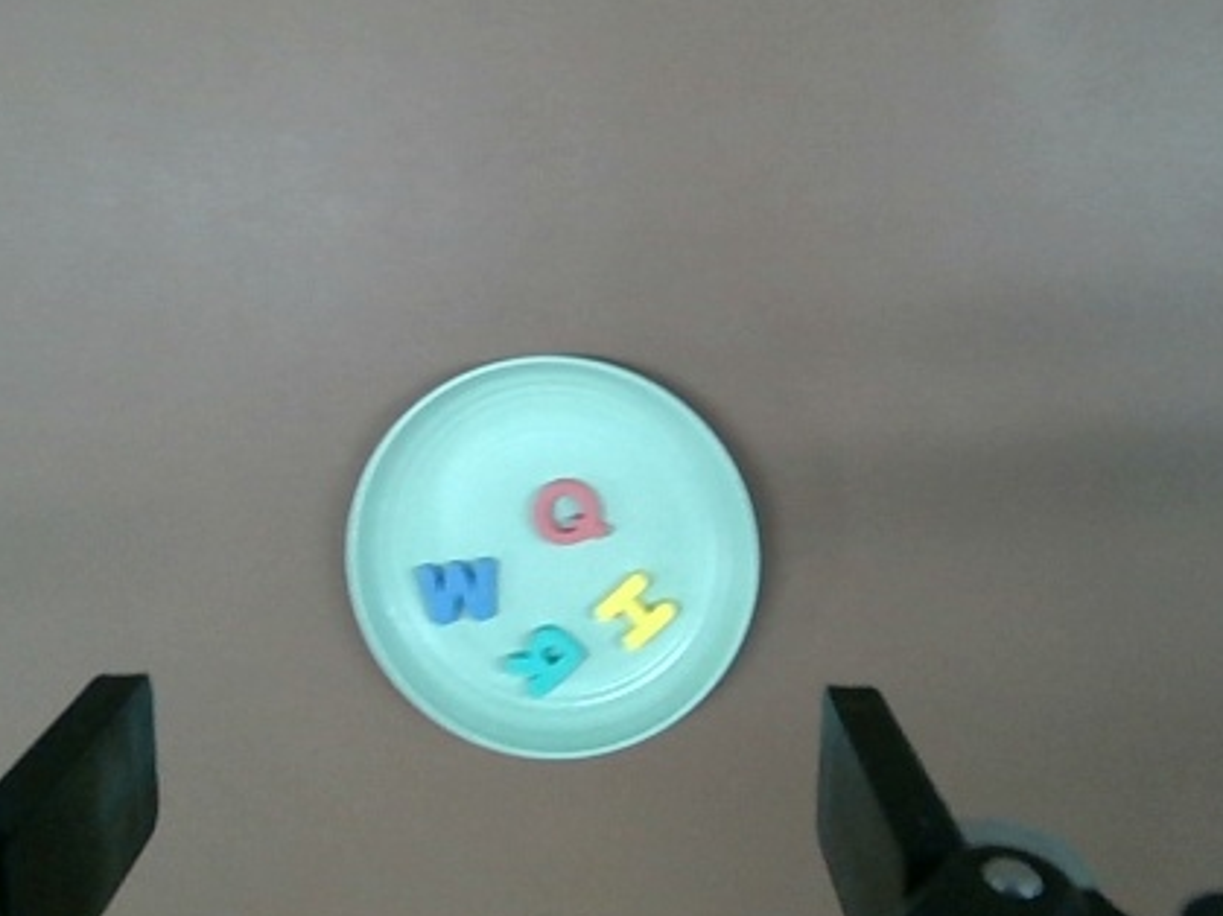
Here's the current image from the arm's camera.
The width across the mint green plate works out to 202 millimetres.
